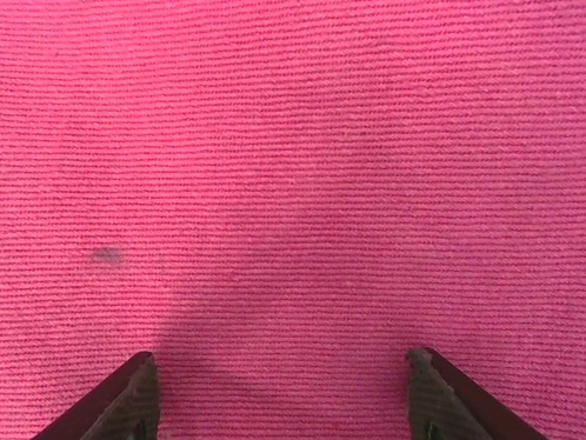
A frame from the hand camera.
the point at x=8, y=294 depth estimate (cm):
10.7
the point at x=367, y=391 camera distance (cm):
9.9
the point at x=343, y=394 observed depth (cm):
9.9
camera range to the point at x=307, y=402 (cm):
10.0
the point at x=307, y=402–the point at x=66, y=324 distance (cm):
5.8
